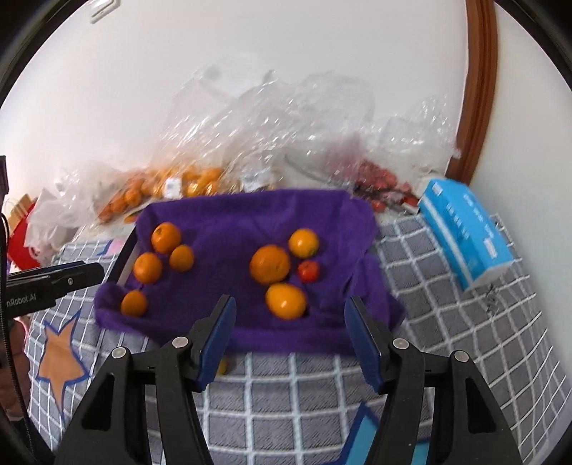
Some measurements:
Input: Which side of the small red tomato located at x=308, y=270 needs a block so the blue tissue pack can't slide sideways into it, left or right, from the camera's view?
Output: Right.
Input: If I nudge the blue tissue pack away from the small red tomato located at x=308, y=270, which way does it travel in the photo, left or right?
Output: Right.
